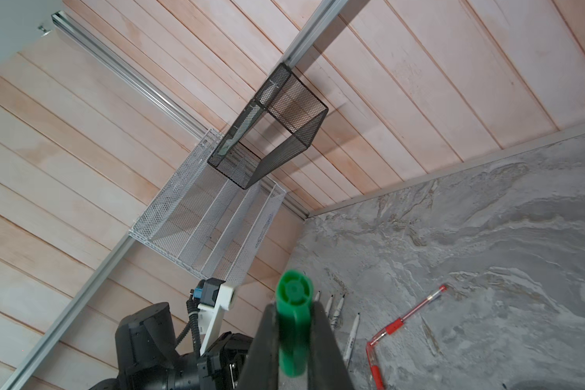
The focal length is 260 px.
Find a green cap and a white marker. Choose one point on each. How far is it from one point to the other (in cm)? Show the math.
Green cap: at (295, 291), depth ≈ 8.5 cm
White marker: at (354, 327), depth ≈ 47.6 cm
Difference across the image ≈ 26.1 cm
Depth difference = 47.6 - 8.5 = 39.1 cm
Distance = √(difference across the image² + depth difference²) = √(26.1² + 39.1²) = 47.0 cm
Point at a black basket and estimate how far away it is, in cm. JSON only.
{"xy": [240, 160], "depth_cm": 76.7}
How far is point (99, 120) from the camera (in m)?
0.747
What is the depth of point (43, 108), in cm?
69.0
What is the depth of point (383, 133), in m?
0.580
